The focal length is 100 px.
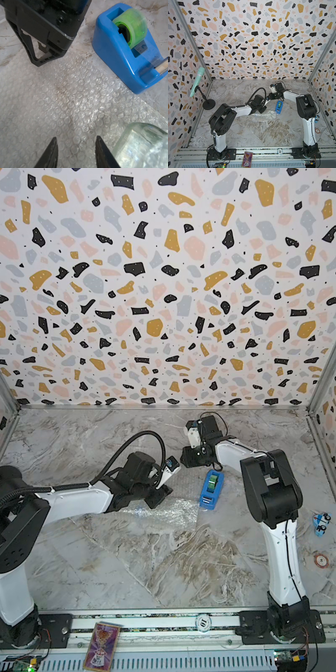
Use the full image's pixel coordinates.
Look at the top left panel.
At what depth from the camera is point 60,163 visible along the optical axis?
0.418ft

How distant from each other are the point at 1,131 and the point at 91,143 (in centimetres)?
14.0

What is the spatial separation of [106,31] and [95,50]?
0.043m

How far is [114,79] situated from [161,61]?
0.199ft

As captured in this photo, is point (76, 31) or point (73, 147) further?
point (73, 147)

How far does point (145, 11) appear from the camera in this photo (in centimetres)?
20.6

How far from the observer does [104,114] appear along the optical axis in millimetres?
146

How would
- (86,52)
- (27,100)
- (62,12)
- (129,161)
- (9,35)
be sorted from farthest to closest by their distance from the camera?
(9,35), (86,52), (27,100), (129,161), (62,12)

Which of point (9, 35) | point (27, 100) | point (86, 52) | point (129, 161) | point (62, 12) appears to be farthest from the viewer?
point (9, 35)

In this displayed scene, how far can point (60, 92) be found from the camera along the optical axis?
15.8 centimetres

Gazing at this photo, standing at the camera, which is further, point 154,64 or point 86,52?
point 86,52

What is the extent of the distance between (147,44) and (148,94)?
0.219ft

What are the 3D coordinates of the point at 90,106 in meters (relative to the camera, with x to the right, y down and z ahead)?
(0.009, 0.032, 0.151)

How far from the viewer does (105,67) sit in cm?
17.0

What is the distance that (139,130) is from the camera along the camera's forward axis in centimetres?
13.9

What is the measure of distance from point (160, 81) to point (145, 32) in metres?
0.075

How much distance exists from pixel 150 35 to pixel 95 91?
0.109m

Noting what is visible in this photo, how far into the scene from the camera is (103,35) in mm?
136

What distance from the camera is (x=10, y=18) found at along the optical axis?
8.1 cm

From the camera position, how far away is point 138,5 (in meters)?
0.212

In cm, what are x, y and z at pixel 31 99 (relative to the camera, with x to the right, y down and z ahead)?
(-8.8, 2.5, 15.6)

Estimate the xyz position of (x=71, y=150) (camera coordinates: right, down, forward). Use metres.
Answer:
(-0.018, 0.086, 0.131)

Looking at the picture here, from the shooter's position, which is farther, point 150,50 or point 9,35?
point 9,35
